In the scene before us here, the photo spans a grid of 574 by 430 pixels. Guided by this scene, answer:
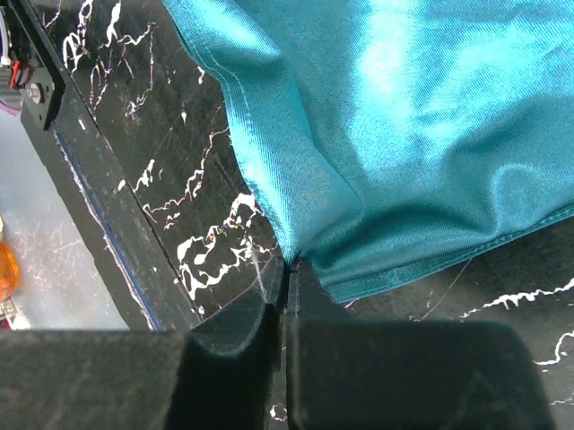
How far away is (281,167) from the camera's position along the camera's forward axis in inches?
6.17

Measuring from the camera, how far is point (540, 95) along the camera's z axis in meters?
0.129

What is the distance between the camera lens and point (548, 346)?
0.145 meters

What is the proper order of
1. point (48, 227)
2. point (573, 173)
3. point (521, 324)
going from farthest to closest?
point (48, 227), point (521, 324), point (573, 173)

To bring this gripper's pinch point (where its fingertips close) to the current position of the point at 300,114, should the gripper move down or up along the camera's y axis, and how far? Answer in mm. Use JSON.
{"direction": "up", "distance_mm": 66}

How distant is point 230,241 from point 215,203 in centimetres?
2.7

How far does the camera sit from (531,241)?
14.1cm

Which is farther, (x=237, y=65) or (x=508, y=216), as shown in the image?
(x=237, y=65)

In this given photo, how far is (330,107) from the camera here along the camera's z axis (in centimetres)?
17.8

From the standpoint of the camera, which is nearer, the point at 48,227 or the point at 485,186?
the point at 485,186

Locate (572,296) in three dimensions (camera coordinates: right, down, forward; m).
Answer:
(0.105, 0.030, 0.136)

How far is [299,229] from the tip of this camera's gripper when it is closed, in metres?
0.014

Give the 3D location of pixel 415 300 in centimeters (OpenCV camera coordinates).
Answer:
(6.0, 4.0, 17.8)

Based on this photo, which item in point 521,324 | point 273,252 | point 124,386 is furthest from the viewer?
point 273,252

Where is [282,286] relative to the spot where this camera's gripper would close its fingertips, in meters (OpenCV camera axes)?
(-0.002, 0.001, -0.039)

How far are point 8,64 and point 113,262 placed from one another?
0.738ft

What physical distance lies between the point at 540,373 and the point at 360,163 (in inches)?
4.45

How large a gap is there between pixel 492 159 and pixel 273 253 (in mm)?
129

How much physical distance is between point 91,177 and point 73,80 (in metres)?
0.086

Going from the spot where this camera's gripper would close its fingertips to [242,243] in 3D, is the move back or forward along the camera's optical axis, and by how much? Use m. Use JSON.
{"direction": "forward", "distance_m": 0.099}

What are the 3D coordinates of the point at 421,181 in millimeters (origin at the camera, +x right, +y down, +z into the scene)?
(55, -14, 158)

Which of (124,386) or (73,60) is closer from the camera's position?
(124,386)

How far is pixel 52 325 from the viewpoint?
56.3 cm

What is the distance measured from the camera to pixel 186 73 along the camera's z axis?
9.72 inches

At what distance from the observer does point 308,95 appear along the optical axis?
181 mm

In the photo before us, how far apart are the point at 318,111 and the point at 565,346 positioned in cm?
14.0

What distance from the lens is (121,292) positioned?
14.96 inches
